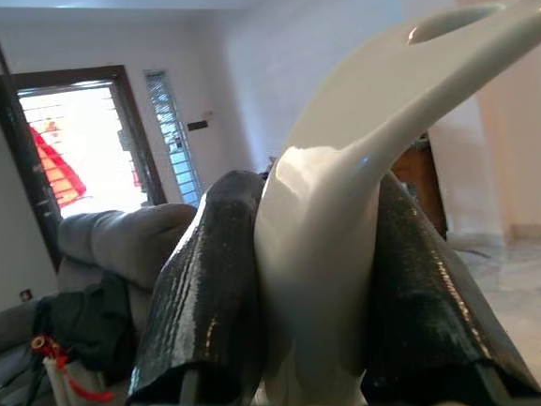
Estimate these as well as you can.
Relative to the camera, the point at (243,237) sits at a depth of 68 millimeters.
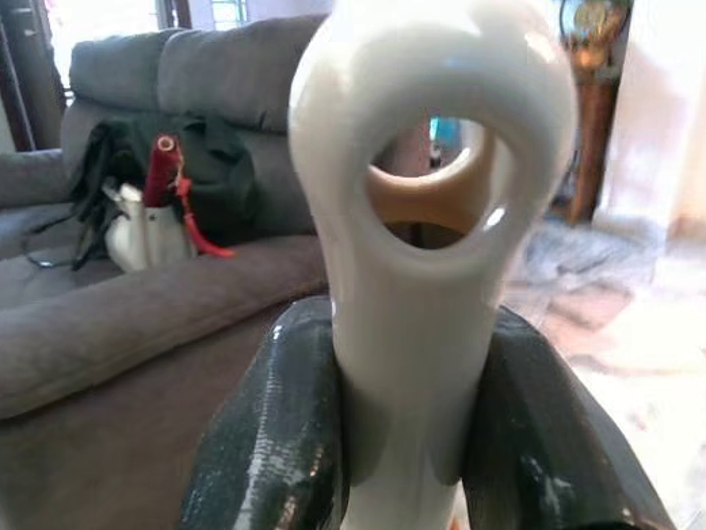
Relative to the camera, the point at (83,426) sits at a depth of 745 millimeters.
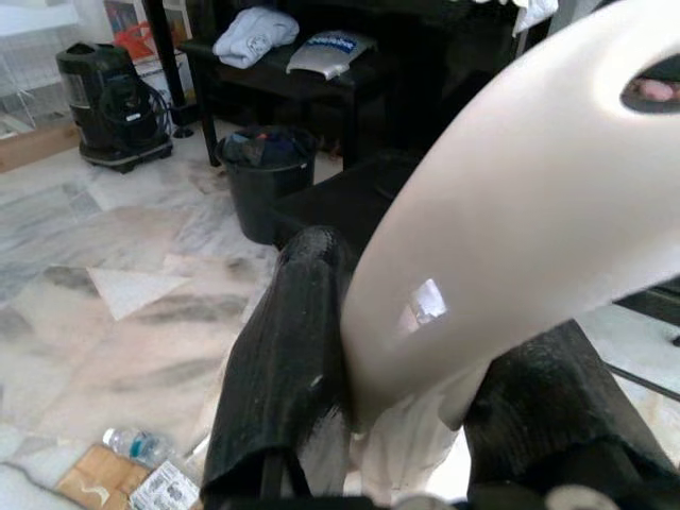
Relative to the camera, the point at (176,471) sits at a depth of 747 millimeters.
